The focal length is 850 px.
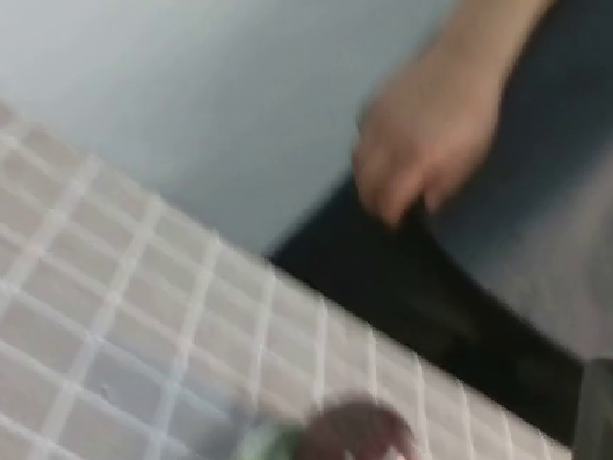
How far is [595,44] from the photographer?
0.603m

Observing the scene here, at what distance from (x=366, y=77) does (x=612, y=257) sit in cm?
32.4

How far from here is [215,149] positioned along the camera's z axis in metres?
0.893

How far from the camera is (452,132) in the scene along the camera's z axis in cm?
59.4

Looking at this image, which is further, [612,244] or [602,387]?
[612,244]

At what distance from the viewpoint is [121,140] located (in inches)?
34.69

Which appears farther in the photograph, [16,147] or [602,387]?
[16,147]

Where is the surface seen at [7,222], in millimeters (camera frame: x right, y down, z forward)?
(-161, -4, 467)

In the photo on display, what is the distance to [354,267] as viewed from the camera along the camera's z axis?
72.3 centimetres

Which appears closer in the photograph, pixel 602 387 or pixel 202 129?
pixel 602 387

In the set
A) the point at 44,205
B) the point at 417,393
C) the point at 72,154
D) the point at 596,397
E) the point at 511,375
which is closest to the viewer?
the point at 596,397

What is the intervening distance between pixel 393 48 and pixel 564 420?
391 millimetres

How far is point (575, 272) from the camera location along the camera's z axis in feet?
2.150

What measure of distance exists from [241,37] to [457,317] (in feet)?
1.123

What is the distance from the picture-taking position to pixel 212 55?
840mm

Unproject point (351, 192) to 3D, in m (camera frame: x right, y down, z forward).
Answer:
(0.039, -0.033, 0.744)

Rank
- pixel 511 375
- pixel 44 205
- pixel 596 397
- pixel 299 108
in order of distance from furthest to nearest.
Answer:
1. pixel 299 108
2. pixel 511 375
3. pixel 44 205
4. pixel 596 397

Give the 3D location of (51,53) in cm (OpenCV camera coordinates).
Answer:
(-24.2, -16.7, 82.5)

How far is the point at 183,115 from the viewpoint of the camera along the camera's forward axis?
871mm

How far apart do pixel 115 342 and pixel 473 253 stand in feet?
0.989

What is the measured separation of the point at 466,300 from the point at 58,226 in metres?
0.362

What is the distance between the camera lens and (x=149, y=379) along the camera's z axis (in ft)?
1.469

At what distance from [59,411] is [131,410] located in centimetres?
4.1
